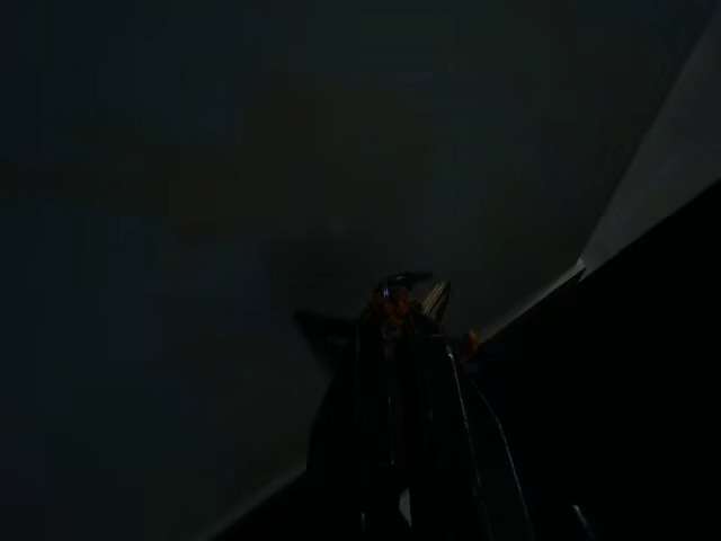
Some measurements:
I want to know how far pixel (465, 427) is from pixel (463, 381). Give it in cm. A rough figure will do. 1 centimeter.
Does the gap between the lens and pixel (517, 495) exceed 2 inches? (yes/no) Yes.
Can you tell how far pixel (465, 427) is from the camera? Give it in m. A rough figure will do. 0.07 meters.
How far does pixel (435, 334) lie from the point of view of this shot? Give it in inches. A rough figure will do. 4 inches.
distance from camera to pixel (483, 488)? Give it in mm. 64 millimeters.
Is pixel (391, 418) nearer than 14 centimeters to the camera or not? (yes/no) Yes.
